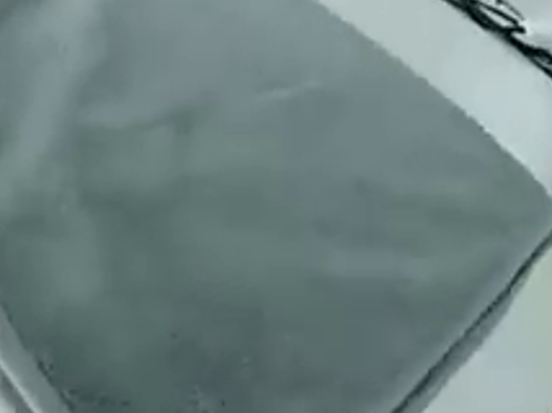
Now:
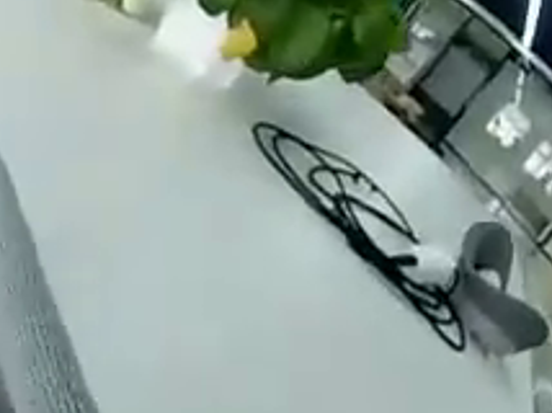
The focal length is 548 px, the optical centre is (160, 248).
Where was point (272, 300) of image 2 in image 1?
[405, 21]
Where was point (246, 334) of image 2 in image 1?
[387, 26]
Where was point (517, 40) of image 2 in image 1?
out of view
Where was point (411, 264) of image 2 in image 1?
[521, 32]
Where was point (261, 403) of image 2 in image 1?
[398, 48]
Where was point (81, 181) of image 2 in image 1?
out of view
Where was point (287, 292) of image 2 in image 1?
[416, 21]
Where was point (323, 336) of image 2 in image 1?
[443, 42]
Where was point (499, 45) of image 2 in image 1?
out of view
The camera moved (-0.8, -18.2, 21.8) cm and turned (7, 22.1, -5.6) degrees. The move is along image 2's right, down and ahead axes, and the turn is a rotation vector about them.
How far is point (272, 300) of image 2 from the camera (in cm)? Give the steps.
In image 1: (405, 21)
Lens distortion: too large to triangulate
Depth by eye ≈ 34.1 cm
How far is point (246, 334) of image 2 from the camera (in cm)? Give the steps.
In image 1: (387, 26)
Lens distortion: too large to triangulate
Depth by eye ≈ 29.9 cm
